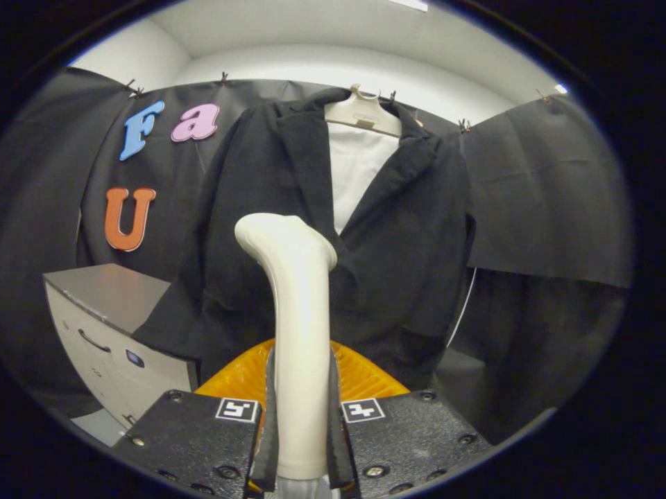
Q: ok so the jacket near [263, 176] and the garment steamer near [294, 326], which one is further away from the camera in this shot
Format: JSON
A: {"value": "jacket"}
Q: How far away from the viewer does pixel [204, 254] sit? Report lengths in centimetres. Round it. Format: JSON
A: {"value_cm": 29}
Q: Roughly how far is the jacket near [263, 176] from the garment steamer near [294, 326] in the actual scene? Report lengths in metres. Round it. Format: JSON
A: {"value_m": 0.23}
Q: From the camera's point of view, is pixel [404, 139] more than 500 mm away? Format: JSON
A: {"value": false}
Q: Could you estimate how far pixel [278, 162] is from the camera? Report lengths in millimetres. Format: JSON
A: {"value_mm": 267}
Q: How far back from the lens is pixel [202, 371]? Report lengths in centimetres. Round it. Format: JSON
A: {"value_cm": 20}
